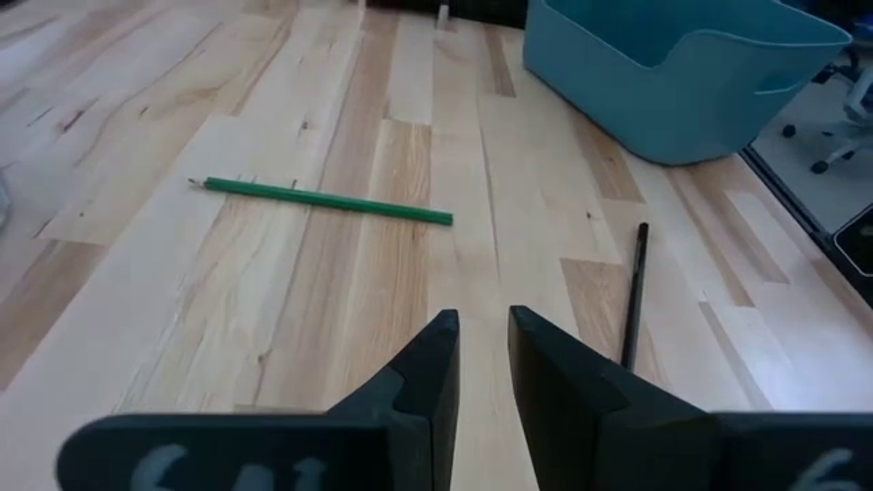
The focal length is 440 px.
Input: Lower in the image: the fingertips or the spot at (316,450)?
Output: In the image, the spot at (316,450) appears lower than the fingertips.
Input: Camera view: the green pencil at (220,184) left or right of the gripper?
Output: For the green pencil at (220,184), it's left.
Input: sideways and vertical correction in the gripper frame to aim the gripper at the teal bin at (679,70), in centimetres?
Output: It's 17.5 centimetres to the right and 7.0 centimetres up in the gripper's frame.
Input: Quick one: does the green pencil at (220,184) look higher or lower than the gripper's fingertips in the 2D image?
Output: The green pencil at (220,184) is higher in the 2D image.
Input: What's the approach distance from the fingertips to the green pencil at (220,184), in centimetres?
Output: 18.8 centimetres from the fingertips.
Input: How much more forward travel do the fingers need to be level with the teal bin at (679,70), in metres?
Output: 0.272 metres forward.
